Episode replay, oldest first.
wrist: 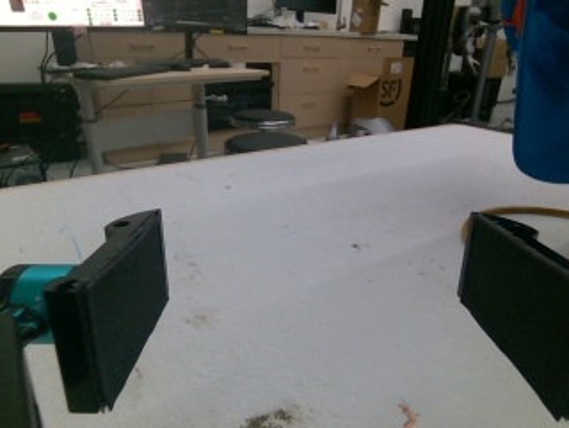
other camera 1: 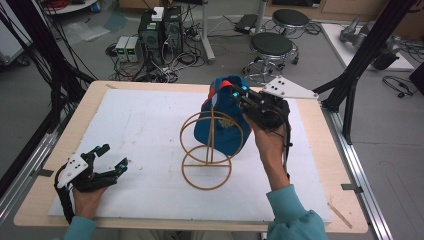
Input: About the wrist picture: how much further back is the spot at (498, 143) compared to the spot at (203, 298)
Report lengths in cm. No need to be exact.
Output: approx. 36 cm
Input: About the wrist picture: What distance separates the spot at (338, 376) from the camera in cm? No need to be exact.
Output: approx. 17 cm
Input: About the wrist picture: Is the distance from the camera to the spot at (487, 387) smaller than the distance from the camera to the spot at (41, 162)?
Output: yep
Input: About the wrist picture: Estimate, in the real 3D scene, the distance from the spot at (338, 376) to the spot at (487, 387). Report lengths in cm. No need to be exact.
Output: approx. 6 cm
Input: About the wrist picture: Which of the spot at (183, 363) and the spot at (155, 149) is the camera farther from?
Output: the spot at (155, 149)
